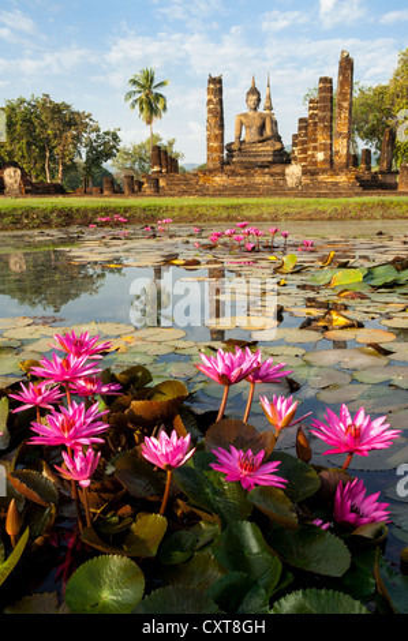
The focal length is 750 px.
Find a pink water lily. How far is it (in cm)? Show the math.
Pixel: (354, 433)
Opposite edges: (310, 430), (396, 437)
Apparent size = sqrt((396 - 310)**2 + (437 - 430)**2) = 86 px
True size ~ 14.7 cm
Depth = focal length * true size / apparent size = 750 * 14.7 / 86 = 128.2 cm
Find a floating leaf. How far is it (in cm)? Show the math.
Pixel: (318, 603)
Opposite edges: (274, 603), (369, 610)
Apparent size = sqrt((369 - 274)**2 + (610 - 603)**2) = 95 px
True size ~ 15.6 cm
Depth = focal length * true size / apparent size = 750 * 15.6 / 95 = 123.2 cm
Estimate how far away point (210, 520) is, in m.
1.289
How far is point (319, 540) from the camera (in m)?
1.266
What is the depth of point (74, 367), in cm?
132.3
